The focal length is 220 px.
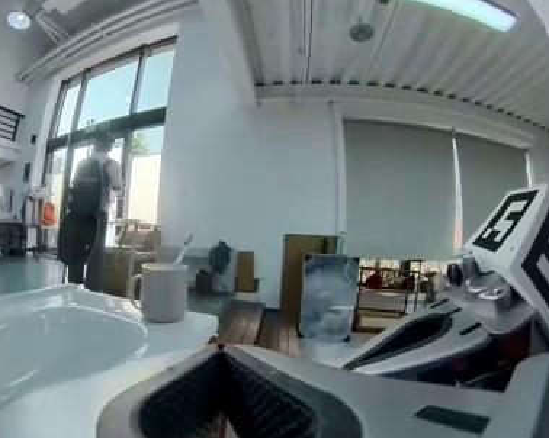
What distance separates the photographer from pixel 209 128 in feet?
9.915

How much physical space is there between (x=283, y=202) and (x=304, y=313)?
141.0cm

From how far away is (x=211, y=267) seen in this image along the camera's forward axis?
252.6 centimetres

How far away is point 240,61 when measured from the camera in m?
2.124

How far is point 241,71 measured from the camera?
229.4 cm

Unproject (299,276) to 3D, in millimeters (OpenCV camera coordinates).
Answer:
(338, 726, 2792)

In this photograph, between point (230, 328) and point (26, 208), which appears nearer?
point (230, 328)

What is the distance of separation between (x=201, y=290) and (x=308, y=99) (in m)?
2.950

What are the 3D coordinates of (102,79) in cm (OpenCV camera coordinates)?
(-374.7, -344.6, 366.7)

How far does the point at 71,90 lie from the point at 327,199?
6545mm

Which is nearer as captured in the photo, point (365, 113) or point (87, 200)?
point (87, 200)

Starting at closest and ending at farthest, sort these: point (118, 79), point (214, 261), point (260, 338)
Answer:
point (260, 338) < point (214, 261) < point (118, 79)

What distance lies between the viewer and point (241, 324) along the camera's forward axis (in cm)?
186.7

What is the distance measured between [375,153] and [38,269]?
5.644 metres

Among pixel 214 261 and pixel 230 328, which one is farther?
pixel 214 261

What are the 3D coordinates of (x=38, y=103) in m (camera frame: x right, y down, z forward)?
(-5.839, -3.317, 3.326)

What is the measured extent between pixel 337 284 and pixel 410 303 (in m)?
1.287

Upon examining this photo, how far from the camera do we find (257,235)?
2889mm

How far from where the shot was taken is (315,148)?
117.17 inches

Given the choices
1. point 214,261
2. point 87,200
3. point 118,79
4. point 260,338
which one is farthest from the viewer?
point 118,79

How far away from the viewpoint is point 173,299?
34.9cm

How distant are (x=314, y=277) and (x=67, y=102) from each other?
6781 millimetres

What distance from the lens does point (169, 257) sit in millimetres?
2745
